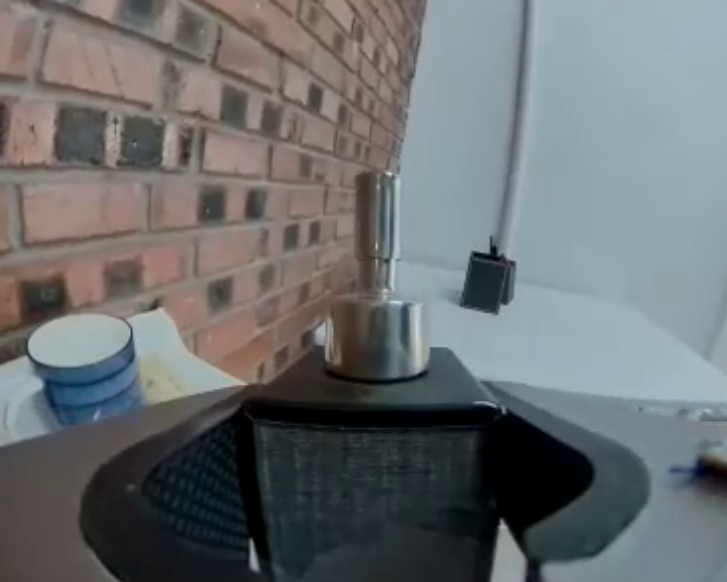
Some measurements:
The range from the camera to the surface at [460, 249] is ninety-nine centimetres.
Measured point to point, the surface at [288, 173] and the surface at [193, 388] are thirty-five centimetres apart.
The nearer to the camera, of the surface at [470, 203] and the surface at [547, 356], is the surface at [547, 356].
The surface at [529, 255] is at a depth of ninety-one centimetres.
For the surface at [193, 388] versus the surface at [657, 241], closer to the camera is the surface at [193, 388].
